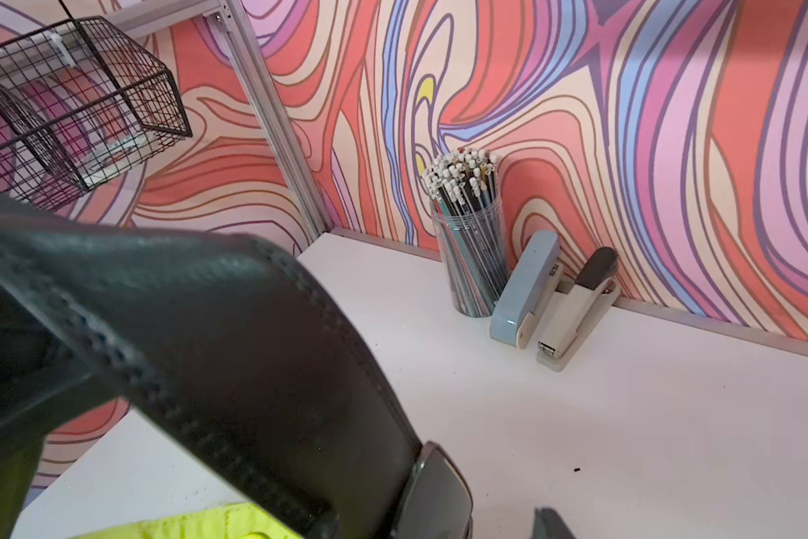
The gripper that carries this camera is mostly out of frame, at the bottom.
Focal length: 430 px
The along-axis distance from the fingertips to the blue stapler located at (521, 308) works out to 380 millimeters.
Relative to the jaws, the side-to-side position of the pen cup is 27 millimeters to the right.
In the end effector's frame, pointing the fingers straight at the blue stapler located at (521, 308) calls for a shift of 88 millimeters to the right and 158 millimeters down.
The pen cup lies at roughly 499 millimeters from the camera.
